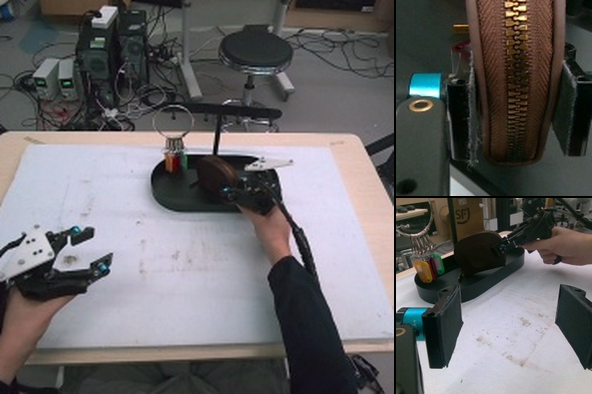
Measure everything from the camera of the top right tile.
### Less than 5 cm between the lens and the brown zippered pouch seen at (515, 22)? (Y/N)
N

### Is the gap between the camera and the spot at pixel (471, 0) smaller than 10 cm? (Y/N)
Y

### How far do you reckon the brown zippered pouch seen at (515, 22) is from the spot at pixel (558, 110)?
3.5 cm

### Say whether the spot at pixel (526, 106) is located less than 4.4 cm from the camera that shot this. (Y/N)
N

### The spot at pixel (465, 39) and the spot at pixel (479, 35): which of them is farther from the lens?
The spot at pixel (465, 39)

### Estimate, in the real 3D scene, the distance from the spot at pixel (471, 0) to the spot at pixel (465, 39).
10.9 cm

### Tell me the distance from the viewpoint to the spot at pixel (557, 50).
8.7 cm

